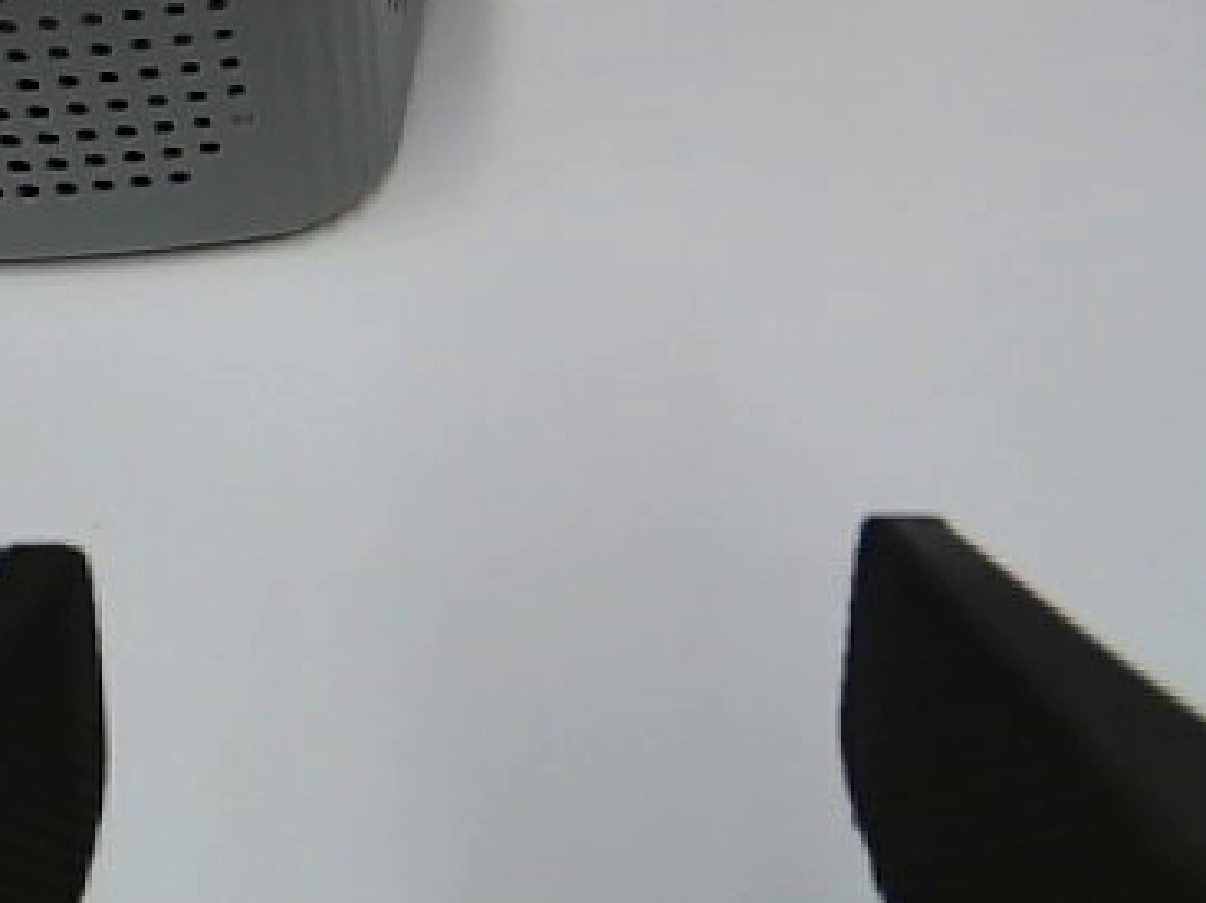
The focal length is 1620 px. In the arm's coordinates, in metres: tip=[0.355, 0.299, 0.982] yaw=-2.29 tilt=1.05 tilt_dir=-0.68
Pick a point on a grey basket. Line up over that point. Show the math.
Grey basket: pixel (4, 64)
Spot straight below the gripper: below the picture
Error right in the picture ≈ -0.120 m
Error up in the picture ≈ 0.238 m
Picture right, in the arm's axes = (cos(yaw), sin(yaw)) = (cos(-2.29), sin(-2.29)) = (-0.659, -0.752)
Picture up, in the arm's axes = (-sin(yaw), cos(yaw)) = (0.752, -0.659)
Move = error right × picture right + error up × picture up = -0.120 × (-0.659, -0.752) + 0.238 × (0.752, -0.659) = (0.258, -0.067) m
Target = tip + move = (0.355, 0.299) + (0.258, -0.067) = (0.613, 0.232) m
Distance to move = √(0.258² + (-0.067)²) = 0.267 m
Lined up before the move (within 0.02 m)? 0.267 ≥ 0.02, so no
